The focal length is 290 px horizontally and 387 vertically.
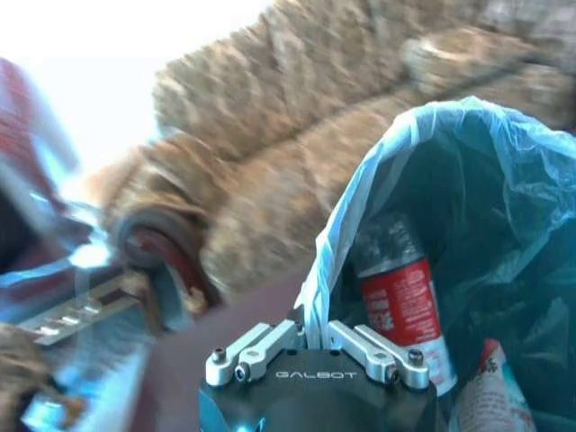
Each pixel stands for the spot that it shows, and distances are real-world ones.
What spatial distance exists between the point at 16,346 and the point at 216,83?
3.822 ft

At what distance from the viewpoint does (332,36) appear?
5.124ft

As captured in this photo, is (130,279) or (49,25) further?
(49,25)

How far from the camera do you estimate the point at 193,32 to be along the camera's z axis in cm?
172.4

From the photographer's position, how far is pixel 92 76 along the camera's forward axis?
1752mm

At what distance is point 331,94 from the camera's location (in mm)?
1622

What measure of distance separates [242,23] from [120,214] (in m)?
0.961

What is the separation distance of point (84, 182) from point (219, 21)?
1.005 m

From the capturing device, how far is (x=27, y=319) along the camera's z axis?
1318 millimetres

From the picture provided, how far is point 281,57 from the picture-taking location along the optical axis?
1586mm

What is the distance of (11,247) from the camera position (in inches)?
73.49

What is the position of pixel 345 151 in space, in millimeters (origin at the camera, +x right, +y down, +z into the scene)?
(237, -218, 1289)

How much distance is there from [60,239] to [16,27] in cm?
90.8

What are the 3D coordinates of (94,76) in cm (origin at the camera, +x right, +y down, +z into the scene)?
(-118.9, -63.5, 175.4)

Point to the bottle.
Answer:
[400, 302]

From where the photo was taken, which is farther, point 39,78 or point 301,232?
point 39,78

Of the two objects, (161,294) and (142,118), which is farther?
(142,118)

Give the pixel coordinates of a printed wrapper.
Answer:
(490, 397)

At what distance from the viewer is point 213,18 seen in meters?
1.730
